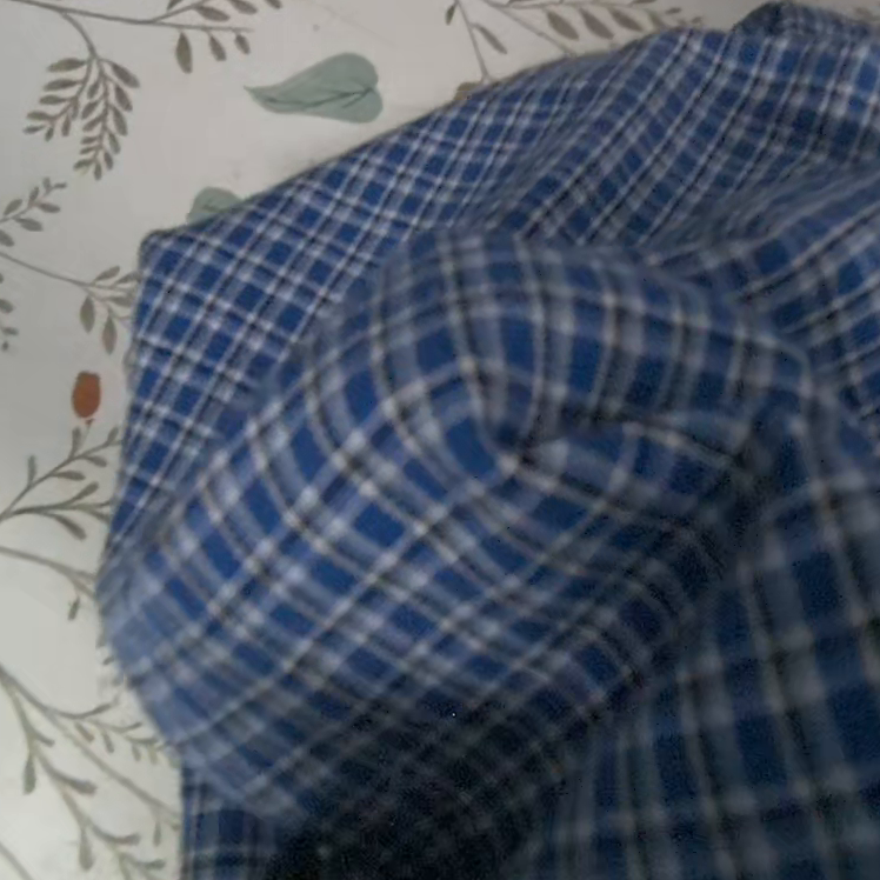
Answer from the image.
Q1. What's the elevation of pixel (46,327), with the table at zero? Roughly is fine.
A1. About 0 cm.

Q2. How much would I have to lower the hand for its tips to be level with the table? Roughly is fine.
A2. About 7 cm.

